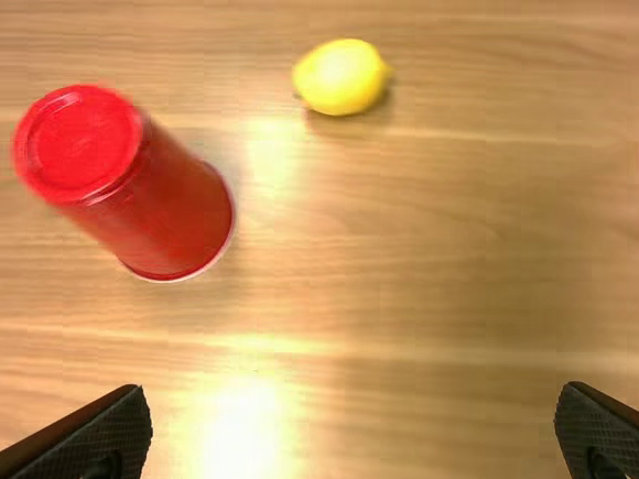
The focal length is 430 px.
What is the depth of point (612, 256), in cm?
30.6
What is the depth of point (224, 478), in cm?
27.5
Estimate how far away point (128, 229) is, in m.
0.23
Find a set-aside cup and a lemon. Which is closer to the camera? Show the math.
Set-aside cup: at (125, 185), depth ≈ 20.6 cm
Lemon: at (339, 77), depth ≈ 29.3 cm
Compare the depths: 20.6 < 29.3
Closer to the camera: set-aside cup
